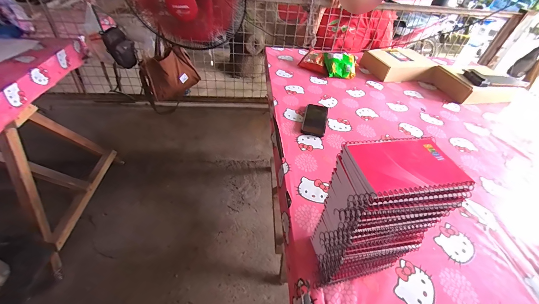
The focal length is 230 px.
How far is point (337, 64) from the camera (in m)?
1.02
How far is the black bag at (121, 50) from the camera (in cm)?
113.6
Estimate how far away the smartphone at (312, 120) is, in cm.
78.3
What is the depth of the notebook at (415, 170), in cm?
28.5
